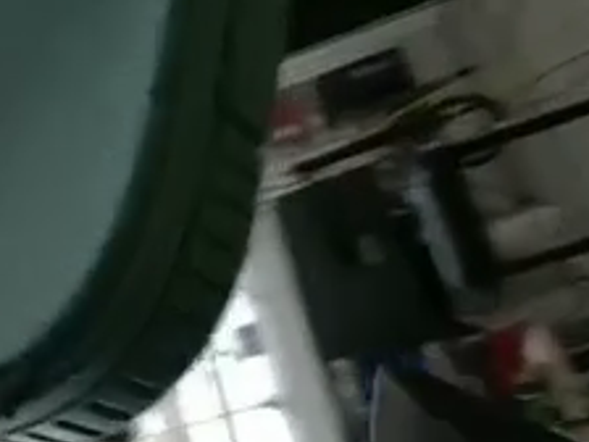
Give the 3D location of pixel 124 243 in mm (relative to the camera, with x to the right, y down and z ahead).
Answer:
(-21, 3, 105)

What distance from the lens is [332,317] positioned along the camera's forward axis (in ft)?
10.07

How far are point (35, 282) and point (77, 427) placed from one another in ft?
0.07

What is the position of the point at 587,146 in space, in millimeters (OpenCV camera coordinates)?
(1124, -293, 3732)

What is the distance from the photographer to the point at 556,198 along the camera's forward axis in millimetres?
3507

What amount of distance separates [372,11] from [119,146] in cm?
539.8

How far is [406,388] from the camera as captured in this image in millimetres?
100

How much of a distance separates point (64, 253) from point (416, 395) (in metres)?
0.05

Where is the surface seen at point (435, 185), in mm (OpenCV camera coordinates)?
(456, -118, 3100)

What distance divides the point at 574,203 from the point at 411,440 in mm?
3478

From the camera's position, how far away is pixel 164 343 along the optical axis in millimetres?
107

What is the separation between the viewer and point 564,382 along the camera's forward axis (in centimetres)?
272.6

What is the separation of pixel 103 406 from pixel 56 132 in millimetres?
41

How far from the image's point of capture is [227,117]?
11.3 cm

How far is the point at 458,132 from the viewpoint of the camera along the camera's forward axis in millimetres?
3233

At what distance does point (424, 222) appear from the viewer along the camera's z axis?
3.13 m

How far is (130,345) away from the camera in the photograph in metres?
0.10
